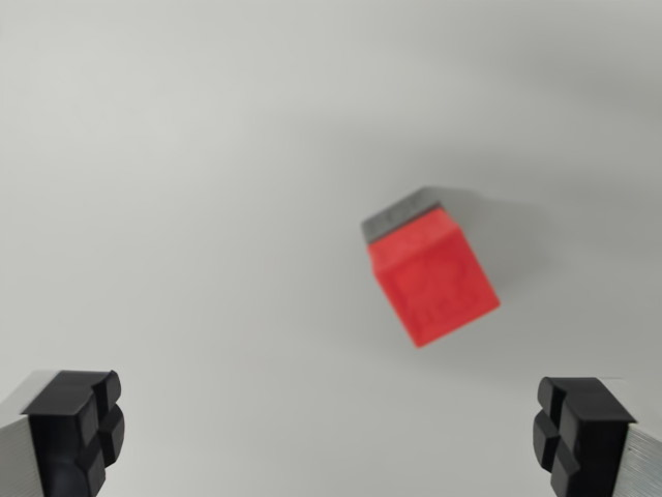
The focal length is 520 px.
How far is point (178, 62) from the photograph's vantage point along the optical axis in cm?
35.6

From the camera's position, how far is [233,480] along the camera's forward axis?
0.444m

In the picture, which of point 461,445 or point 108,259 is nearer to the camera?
point 108,259

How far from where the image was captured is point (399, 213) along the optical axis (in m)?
0.361

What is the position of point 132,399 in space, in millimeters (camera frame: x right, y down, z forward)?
(-165, 119, 422)

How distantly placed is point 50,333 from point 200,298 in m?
0.120

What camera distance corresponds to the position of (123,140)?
0.369 meters

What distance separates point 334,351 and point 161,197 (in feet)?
0.575

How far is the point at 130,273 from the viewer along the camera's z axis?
395 millimetres

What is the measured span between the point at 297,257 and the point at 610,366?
0.865ft

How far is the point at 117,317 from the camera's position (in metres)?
0.404

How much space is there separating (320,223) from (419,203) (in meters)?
0.076

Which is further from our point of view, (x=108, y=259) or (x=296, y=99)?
(x=108, y=259)

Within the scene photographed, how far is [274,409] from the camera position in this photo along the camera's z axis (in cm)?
42.7

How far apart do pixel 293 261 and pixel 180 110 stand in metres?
0.133

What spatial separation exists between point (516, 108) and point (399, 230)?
0.415 ft

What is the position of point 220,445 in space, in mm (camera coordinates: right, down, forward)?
(-98, 161, 435)

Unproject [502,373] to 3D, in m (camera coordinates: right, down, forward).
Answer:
(0.131, 0.099, 0.421)

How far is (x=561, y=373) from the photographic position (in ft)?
1.382

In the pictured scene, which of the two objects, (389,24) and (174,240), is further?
(174,240)

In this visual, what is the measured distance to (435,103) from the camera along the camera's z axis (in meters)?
0.366

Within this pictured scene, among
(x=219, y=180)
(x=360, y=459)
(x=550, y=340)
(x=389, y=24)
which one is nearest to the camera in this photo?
(x=389, y=24)

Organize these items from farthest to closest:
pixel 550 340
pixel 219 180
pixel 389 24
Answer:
pixel 550 340 → pixel 219 180 → pixel 389 24
